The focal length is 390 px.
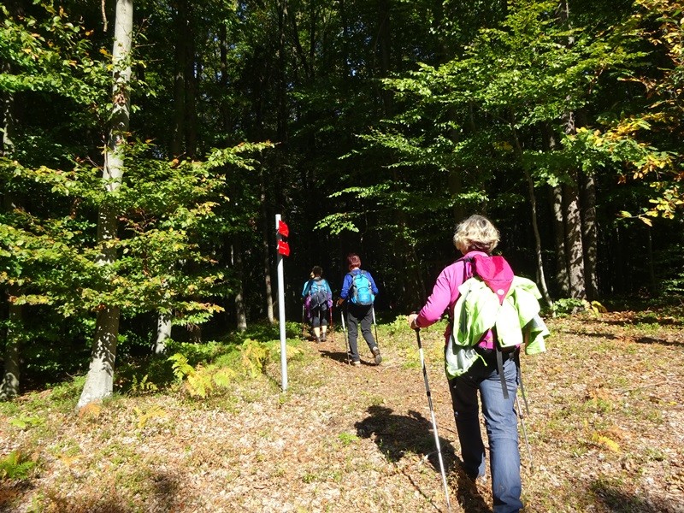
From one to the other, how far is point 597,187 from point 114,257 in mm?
18599

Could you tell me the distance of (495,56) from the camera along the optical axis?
8.54 metres

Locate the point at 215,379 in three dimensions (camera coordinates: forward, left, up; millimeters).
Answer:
(6652, 2141, -2069)

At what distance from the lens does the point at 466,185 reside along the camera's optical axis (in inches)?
517

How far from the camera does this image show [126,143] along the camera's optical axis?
649 cm

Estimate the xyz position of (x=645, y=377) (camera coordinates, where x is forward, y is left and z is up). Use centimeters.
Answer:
(578, -445, -177)

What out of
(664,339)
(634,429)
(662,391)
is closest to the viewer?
(634,429)

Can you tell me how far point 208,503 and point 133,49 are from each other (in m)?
6.89

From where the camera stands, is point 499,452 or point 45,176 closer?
point 499,452

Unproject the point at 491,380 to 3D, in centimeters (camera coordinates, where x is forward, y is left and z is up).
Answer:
(302, -114, -95)

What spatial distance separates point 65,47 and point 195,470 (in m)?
6.98

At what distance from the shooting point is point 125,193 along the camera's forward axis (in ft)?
20.1

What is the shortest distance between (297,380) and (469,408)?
436 cm

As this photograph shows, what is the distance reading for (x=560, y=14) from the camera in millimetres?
10445

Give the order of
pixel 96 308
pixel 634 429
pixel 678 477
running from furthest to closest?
pixel 96 308 → pixel 634 429 → pixel 678 477

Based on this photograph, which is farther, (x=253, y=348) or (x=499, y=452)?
(x=253, y=348)

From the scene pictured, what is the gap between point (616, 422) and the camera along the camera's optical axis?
4.53m

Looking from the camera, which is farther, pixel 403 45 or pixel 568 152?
pixel 403 45

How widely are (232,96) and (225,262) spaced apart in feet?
33.9

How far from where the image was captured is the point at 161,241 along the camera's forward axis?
630 cm

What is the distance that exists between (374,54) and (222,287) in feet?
35.0

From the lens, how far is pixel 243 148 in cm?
695

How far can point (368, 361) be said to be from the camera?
8.69 metres
